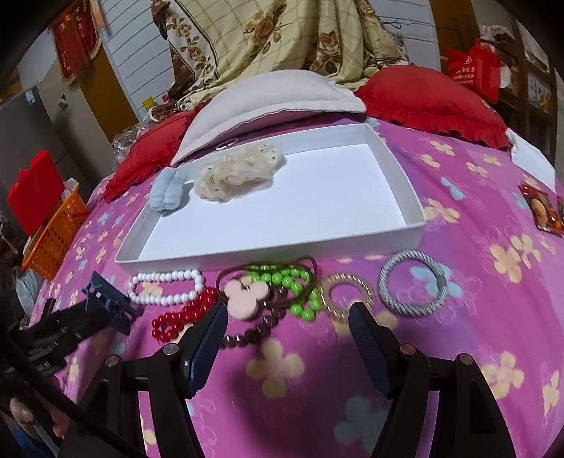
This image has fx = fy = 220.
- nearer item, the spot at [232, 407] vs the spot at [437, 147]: spot at [232, 407]
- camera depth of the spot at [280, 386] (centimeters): 12.3
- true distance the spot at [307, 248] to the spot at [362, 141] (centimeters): 21.6
